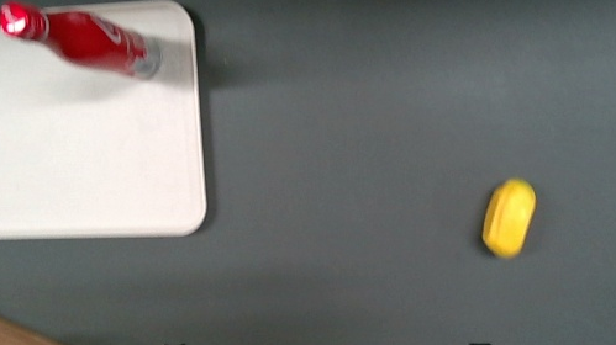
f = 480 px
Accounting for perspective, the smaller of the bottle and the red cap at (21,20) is the red cap.
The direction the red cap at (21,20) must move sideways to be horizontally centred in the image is right.
